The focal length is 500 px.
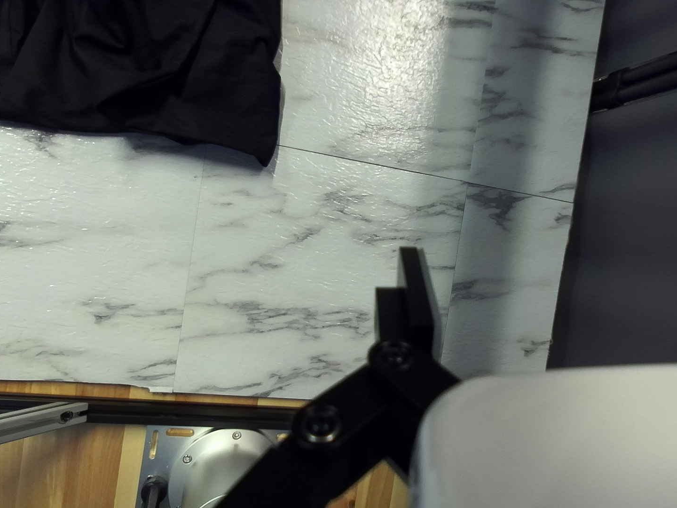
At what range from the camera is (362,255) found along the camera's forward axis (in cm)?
57.0

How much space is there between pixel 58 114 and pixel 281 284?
0.27 m

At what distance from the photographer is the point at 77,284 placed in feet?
1.63

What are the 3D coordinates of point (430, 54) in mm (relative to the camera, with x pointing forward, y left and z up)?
(574, -107, 231)

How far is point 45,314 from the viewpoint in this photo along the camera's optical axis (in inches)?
19.40

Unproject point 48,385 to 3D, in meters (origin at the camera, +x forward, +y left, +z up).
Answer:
(0.498, 0.288, -0.131)

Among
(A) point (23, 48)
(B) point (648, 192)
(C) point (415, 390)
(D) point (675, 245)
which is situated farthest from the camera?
(B) point (648, 192)

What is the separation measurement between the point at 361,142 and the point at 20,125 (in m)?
0.34

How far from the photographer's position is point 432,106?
0.58 metres

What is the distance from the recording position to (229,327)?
0.54 m

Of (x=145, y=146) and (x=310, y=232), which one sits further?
(x=310, y=232)

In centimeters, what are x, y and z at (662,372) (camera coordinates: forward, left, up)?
(7.8, -5.2, -1.9)

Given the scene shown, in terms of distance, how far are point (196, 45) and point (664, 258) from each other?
543mm

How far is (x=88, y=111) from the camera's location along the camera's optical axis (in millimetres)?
482

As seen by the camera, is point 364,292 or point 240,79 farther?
point 364,292

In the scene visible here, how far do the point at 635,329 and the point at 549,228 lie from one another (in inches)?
6.15

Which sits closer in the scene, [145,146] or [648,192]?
[145,146]

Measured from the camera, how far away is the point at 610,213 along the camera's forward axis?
24.07 inches

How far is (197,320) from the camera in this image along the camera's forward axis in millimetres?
529

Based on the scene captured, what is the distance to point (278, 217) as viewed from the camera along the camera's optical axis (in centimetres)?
54.4

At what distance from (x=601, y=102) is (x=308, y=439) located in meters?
0.68

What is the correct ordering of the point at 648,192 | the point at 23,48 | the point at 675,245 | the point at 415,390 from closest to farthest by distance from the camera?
1. the point at 415,390
2. the point at 23,48
3. the point at 675,245
4. the point at 648,192

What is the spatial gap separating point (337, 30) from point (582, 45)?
323mm
